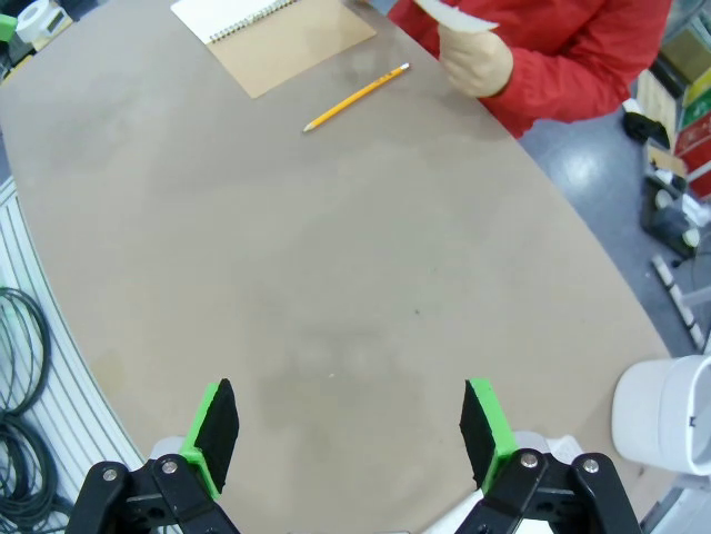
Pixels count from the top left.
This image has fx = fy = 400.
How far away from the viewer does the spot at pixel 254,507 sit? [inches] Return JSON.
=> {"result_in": 14.7}
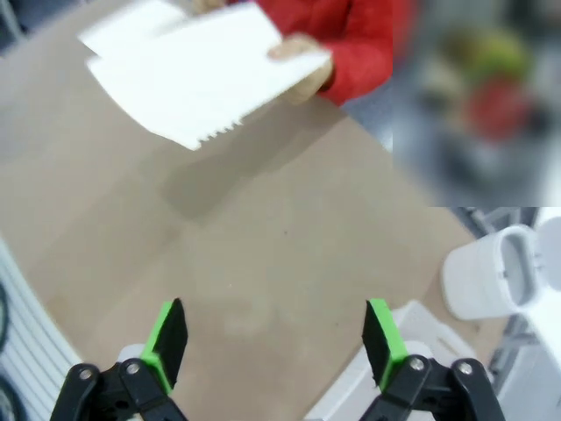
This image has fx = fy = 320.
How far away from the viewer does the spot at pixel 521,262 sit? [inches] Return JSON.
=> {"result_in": 17.1}
